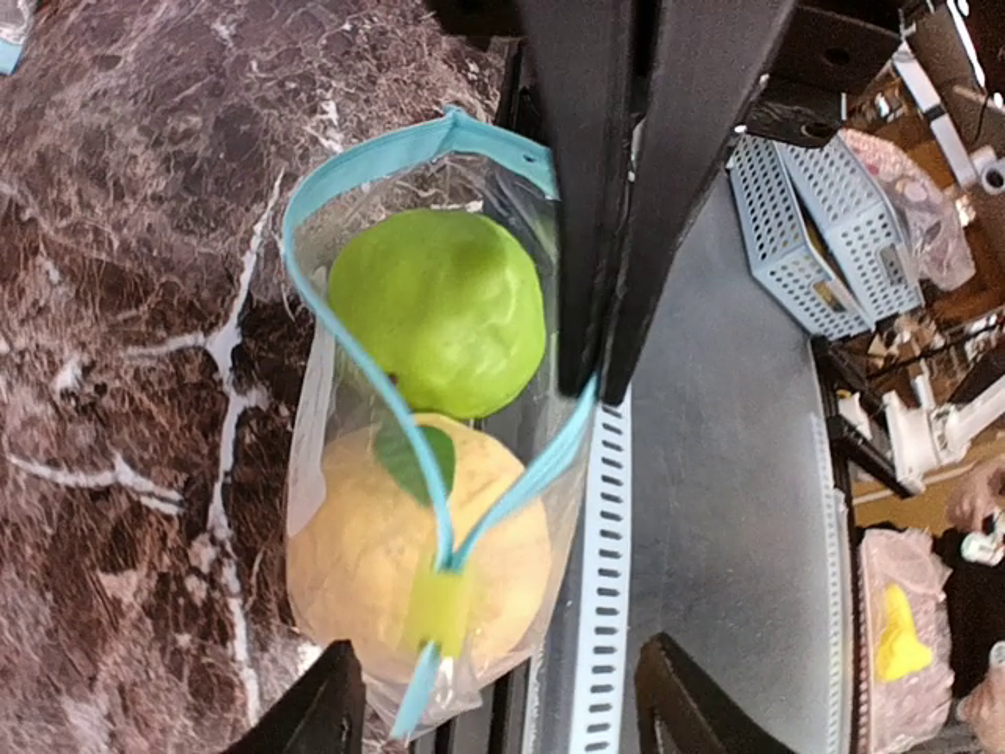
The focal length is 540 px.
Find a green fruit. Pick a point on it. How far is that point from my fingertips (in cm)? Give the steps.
Where the fingertips would meet: pixel (502, 664), depth ≈ 9.2 cm
Green fruit: pixel (434, 289), depth ≈ 14.1 cm
Forward = object depth − fingertip depth = 14.1 − 9.2 = 4.9 cm
Right of the fingertips ≈ -1.7 cm
Down from the fingertips ≈ -7.8 cm
Distance = √(forward² + right² + down²) = √(4.9² + (-1.7)² + (-7.8)²) = 9.4 cm
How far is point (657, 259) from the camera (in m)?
0.079
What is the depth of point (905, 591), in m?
0.529
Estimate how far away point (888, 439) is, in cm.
68.9
